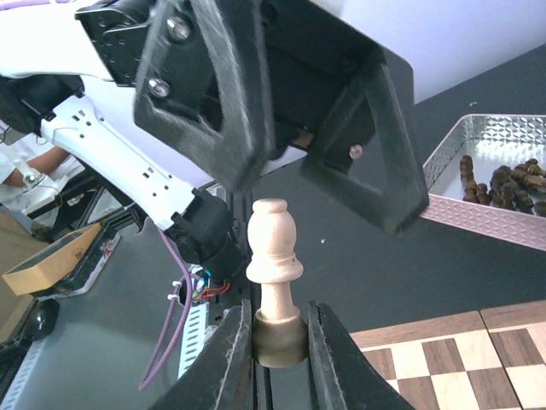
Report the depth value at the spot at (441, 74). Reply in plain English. From the viewpoint of this photo, the spot at (441, 74) is 0.719 m away.
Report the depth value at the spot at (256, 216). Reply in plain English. From the viewpoint of this photo, the spot at (256, 216) is 0.088 m away.
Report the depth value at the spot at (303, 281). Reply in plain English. From the viewpoint of this photo, the spot at (303, 281) is 0.474 m away.
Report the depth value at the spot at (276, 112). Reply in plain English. From the viewpoint of this photo, the spot at (276, 112) is 0.154 m away.
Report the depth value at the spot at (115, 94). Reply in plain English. From the viewpoint of this photo, the spot at (115, 94) is 0.672 m away.
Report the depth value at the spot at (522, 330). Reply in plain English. From the viewpoint of this photo, the spot at (522, 330) is 0.292 m away.
